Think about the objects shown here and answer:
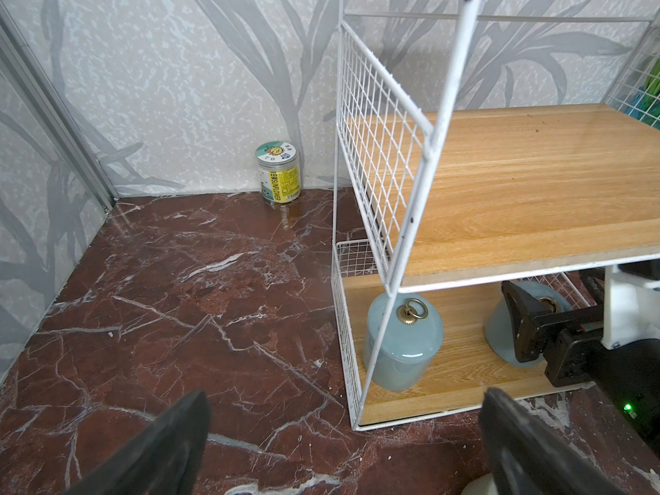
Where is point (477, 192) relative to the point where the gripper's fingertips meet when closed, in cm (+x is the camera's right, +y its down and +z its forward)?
(9.7, -8.6, 9.0)

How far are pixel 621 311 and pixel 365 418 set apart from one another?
0.249 m

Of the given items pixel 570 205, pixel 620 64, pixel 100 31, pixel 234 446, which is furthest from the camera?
pixel 620 64

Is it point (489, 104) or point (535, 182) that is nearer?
point (535, 182)

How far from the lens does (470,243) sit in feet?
0.502

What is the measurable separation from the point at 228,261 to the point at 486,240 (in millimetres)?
408

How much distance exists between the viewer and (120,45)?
439 mm

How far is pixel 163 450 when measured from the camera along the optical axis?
0.252ft

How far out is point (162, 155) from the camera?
0.559m

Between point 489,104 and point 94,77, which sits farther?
point 489,104

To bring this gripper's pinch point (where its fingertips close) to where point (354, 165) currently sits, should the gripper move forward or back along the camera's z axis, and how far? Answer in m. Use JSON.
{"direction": "forward", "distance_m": 0.121}

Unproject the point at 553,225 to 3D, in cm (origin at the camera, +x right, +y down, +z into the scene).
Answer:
(13.8, -1.3, 16.3)

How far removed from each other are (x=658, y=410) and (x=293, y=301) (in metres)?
0.372

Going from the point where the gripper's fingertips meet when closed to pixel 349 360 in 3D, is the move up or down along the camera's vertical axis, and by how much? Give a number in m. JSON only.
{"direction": "down", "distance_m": 0.074}

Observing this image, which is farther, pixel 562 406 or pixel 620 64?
pixel 620 64

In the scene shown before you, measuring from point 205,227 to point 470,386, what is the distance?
48.5cm

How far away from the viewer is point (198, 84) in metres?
0.486

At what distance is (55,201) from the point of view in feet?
1.617

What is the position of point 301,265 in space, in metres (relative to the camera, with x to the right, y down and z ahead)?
(-0.046, 0.029, 0.465)

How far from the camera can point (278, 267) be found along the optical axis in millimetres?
461

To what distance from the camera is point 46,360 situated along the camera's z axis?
36.2 centimetres

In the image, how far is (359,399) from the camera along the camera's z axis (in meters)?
0.274

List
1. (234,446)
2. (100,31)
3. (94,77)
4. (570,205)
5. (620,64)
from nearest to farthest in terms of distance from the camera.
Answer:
(570,205), (234,446), (100,31), (94,77), (620,64)

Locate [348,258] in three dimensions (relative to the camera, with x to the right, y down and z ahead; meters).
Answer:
(0.033, 0.018, 0.476)

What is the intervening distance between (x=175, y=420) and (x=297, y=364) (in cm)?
29.2

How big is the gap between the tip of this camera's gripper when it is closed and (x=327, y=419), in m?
0.260

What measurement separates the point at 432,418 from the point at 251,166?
0.527 meters
